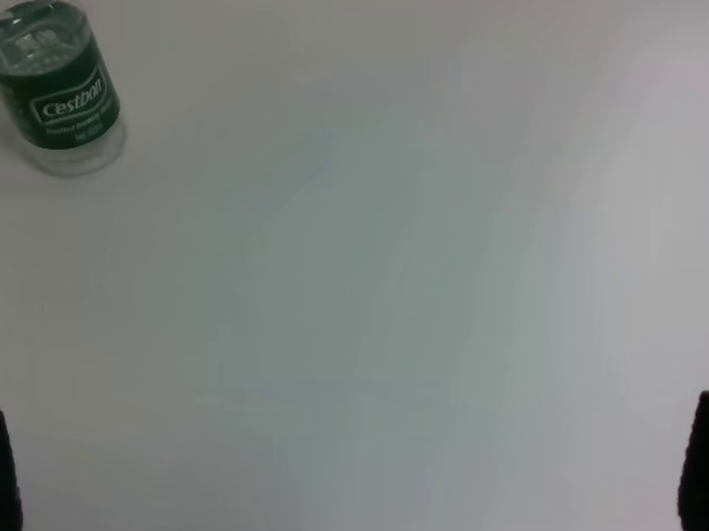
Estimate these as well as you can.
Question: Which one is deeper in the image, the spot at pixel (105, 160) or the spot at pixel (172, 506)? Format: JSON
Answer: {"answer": "spot at pixel (105, 160)"}

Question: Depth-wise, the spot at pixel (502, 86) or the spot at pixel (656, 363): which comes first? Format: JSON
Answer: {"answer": "spot at pixel (656, 363)"}

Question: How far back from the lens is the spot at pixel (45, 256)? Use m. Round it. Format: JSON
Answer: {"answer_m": 0.41}

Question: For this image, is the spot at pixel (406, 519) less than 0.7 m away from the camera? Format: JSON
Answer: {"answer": true}

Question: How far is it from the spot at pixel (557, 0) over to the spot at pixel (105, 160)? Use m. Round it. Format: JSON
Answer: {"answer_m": 0.30}

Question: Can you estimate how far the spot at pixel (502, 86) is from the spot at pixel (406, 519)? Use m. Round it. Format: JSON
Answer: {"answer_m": 0.27}

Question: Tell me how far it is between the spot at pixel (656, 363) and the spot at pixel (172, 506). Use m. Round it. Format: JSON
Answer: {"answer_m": 0.22}

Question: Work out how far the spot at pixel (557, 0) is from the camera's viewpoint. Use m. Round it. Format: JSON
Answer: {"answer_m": 0.53}

